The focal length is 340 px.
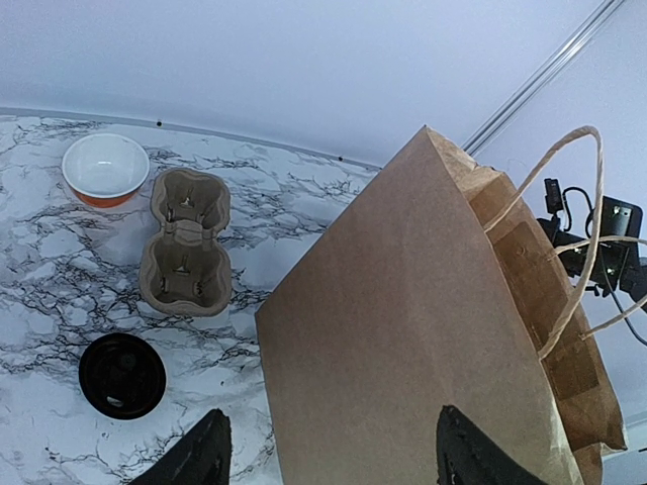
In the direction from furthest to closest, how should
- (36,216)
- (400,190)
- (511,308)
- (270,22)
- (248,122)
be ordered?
(248,122)
(270,22)
(36,216)
(400,190)
(511,308)

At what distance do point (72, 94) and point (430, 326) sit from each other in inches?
24.29

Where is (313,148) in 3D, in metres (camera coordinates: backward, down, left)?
(-0.739, -0.225, 0.035)

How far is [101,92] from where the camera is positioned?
1.449ft

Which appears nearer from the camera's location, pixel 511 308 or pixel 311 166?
pixel 511 308

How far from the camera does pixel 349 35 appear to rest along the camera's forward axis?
517 millimetres

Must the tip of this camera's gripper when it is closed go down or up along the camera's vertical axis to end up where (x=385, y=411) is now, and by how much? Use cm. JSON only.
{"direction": "down", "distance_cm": 5.3}

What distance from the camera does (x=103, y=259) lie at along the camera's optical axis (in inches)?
13.68

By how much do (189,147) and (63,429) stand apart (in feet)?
1.498

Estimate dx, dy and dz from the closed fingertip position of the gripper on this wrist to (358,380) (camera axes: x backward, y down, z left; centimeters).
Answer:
(-14.1, 4.2, -2.0)

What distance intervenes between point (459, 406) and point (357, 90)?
619 millimetres

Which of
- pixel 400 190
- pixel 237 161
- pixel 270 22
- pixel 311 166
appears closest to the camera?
pixel 400 190

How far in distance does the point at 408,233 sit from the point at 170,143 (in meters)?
0.459

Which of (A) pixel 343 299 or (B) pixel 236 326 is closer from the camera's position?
(A) pixel 343 299

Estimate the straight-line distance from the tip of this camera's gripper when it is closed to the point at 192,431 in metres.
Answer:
0.041

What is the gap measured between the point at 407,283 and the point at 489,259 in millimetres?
57

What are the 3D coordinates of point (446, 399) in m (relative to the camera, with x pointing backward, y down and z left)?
(-0.167, 0.082, -0.064)

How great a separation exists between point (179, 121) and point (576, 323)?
65.2cm

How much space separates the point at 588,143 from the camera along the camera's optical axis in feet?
2.015

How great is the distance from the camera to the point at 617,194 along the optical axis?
564 mm

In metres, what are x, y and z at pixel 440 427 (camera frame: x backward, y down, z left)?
(-0.088, 0.053, -0.033)

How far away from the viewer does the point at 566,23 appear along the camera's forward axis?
56.1 centimetres

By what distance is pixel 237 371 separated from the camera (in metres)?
0.366

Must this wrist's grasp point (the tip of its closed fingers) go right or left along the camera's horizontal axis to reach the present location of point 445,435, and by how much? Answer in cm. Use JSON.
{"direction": "right", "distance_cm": 3.2}

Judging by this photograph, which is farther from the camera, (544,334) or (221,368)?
(221,368)

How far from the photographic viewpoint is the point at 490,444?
0.066 metres

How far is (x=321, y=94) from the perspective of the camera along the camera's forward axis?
2.015ft
